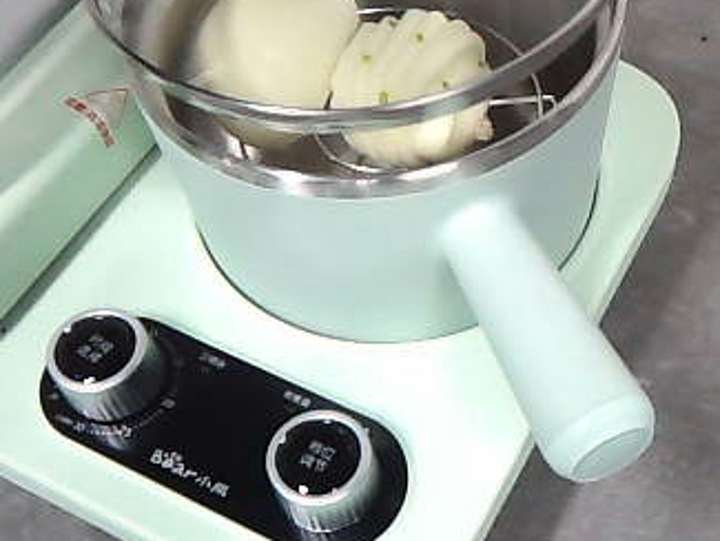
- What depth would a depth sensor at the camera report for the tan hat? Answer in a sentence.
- I don't see the tan hat anywhere in the frame.
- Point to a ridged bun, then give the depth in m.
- (422,65), 0.331 m
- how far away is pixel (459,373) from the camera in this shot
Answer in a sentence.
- Pixel (459,373) sits about 0.333 m away.
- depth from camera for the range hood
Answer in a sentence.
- I don't see any range hood in this image.
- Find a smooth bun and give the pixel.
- (271,32)
